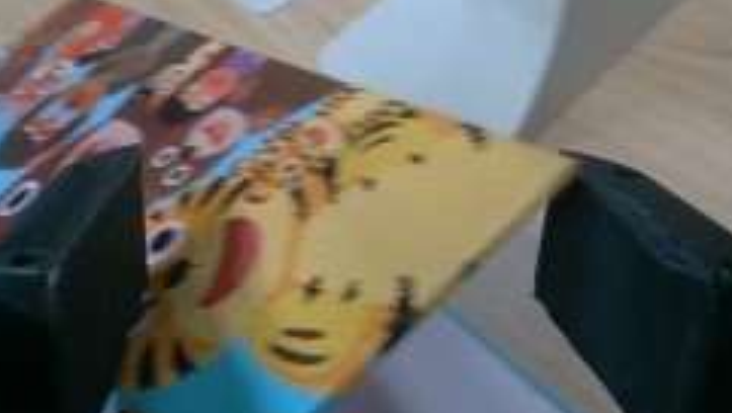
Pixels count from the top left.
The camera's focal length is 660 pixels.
Tell me: the cover located at <274, 244> or the point at <605, 56>, which is nearer the camera?
Of the cover located at <274, 244> and the point at <605, 56>, the shallower in depth is the cover located at <274, 244>.
For the point at <83, 302> and the point at <293, 37>, whose distance to the camera is larger?
For the point at <83, 302> versus the point at <293, 37>, the deeper object is the point at <293, 37>.
depth from camera for the point at <338, 220>
The camera sees the point at <338, 220> at a depth of 11.0 cm.
Quick one: the point at <25, 25> nearer the lens than the point at <533, 326>? Return a boolean.
false
Estimate how far from the lens the point at <208, 116> is.
Seen from the camera, the point at <208, 116> lies at a depth of 17.7 cm.
Quick check: how far is the point at <208, 116> from the cover located at <274, 244>?
Measured point to point, the point at <208, 116> and the cover located at <274, 244> are 7.7 cm apart.
